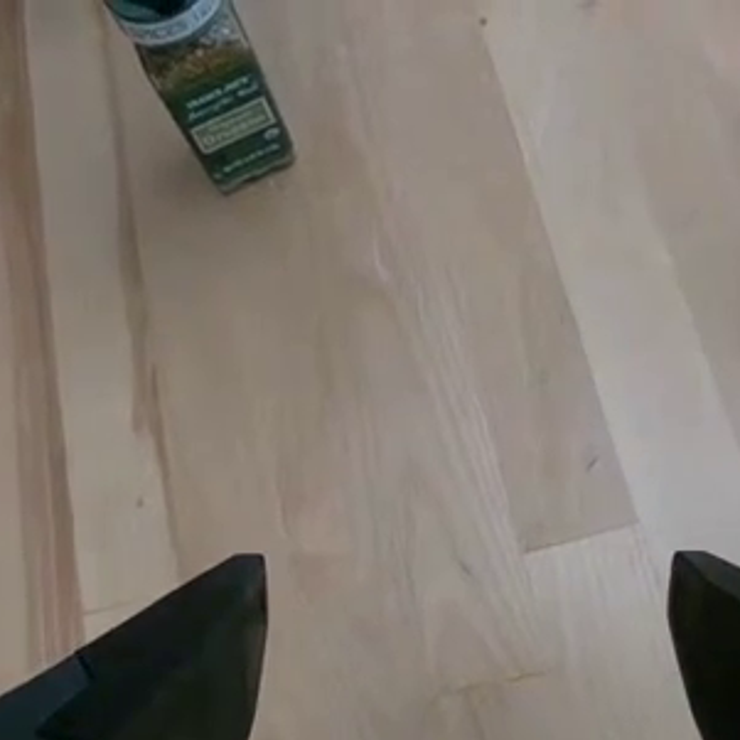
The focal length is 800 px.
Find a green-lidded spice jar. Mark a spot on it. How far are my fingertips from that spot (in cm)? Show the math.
Where the fingertips would meet: at (466, 579), depth ≈ 10.9 cm
Green-lidded spice jar: at (232, 89), depth ≈ 32.1 cm
Ahead = object depth - fingertip depth = 32.1 - 10.9 = 21.2 cm
Right of the fingertips ≈ -7.4 cm
Down from the fingertips ≈ -16.3 cm
Straight-line distance = sqrt(ahead^2 + right^2 + down^2) = sqrt(21.2^2 + (-7.4)^2 + (-16.3)^2) = 27.7 cm
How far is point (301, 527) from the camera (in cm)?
33.5
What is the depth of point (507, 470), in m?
0.327
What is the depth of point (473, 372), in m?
0.341
